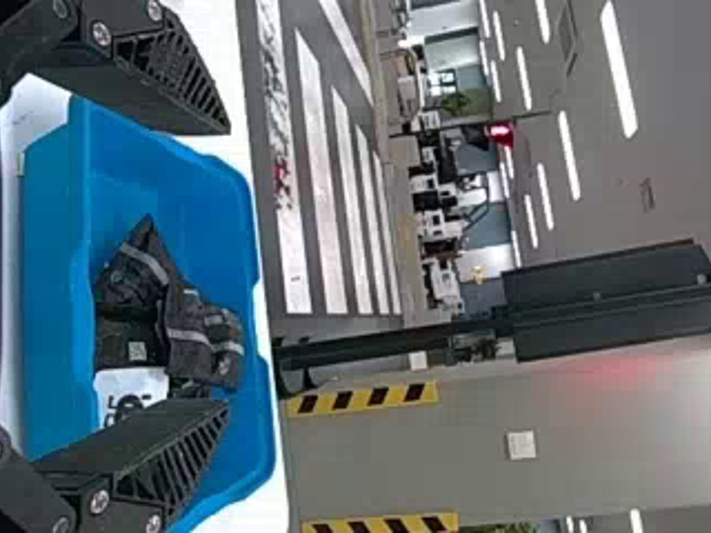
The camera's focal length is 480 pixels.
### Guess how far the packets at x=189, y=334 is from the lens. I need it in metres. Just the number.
0.408

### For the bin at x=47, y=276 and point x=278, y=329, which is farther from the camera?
point x=278, y=329

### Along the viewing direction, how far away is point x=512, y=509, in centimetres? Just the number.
225.2

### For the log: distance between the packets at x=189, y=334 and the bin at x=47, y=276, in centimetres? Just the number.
10.9

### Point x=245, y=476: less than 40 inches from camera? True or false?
True.

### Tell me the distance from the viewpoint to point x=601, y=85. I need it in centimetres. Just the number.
487.0

